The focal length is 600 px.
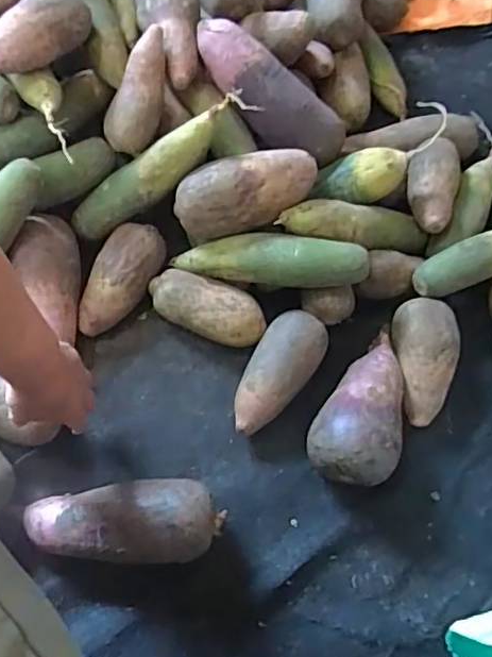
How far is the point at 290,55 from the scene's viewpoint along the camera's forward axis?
73.1 centimetres

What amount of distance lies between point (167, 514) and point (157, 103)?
1.434 feet

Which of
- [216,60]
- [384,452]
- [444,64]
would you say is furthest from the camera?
[444,64]

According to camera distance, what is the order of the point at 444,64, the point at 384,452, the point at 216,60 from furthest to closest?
the point at 444,64 → the point at 216,60 → the point at 384,452

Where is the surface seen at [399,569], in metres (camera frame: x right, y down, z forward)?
(0.154, 0.242, 0.626)

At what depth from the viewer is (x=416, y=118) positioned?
31.56 inches

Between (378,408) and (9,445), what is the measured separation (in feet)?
1.287

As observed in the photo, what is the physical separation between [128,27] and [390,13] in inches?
16.14

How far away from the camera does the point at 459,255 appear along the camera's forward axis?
685 mm

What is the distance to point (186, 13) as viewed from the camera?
667 mm

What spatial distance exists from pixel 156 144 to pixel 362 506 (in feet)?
1.474

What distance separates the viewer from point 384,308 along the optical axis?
73.7cm

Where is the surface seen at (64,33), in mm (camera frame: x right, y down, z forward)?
(-192, -311, 607)

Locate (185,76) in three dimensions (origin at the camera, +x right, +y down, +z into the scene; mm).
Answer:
(-68, -285, 657)

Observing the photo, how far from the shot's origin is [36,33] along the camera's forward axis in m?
0.582

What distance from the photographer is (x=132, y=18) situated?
70.6cm

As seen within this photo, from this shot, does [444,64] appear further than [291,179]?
Yes

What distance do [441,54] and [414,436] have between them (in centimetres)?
59.7

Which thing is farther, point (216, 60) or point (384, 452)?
point (216, 60)

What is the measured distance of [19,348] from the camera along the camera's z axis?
0.414m

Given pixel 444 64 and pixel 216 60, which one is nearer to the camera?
pixel 216 60

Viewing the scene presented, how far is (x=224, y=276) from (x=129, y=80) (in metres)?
0.245

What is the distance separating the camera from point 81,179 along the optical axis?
67.1 cm
